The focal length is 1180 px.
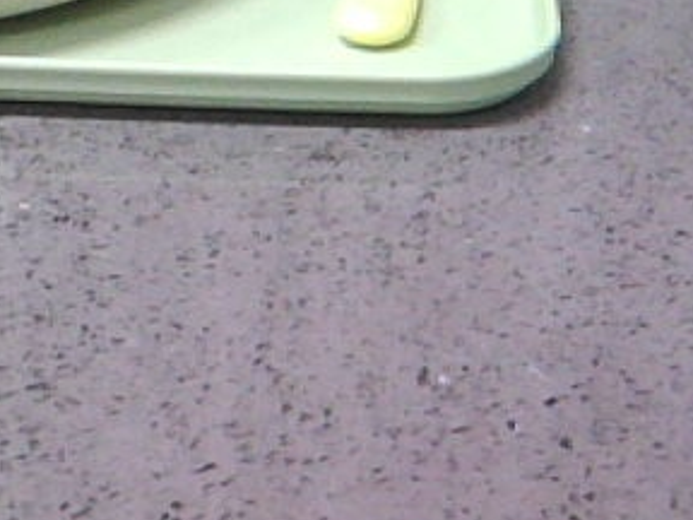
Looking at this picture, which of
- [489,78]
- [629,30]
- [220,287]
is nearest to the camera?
[220,287]

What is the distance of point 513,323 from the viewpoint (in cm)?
23.0

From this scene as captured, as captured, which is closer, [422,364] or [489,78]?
[422,364]

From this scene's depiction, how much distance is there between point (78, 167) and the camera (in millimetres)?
285

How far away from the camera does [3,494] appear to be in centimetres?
19.3

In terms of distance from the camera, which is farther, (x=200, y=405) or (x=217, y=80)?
(x=217, y=80)

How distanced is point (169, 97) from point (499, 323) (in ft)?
0.378

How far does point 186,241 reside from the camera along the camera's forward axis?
25.6cm

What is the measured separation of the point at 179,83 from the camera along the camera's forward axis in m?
0.298

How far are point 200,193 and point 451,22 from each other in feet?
0.371

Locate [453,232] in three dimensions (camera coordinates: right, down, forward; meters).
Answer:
(0.023, -0.006, 0.258)

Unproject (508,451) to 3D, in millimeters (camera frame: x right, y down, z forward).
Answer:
(28, 32, 199)

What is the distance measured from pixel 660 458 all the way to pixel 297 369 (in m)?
0.067

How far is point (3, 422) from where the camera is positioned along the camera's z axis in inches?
8.18

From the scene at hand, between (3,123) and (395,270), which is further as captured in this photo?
(3,123)

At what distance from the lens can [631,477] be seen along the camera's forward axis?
0.193 meters

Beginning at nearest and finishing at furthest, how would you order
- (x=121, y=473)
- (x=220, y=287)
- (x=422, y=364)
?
1. (x=121, y=473)
2. (x=422, y=364)
3. (x=220, y=287)

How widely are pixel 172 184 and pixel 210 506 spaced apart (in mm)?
107

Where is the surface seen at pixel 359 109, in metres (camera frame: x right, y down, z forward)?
(0.003, -0.038, 0.301)

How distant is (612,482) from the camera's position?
0.192 m

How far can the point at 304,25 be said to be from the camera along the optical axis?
0.351 meters

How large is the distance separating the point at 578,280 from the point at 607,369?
2.9 centimetres

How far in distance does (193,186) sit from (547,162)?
0.084m
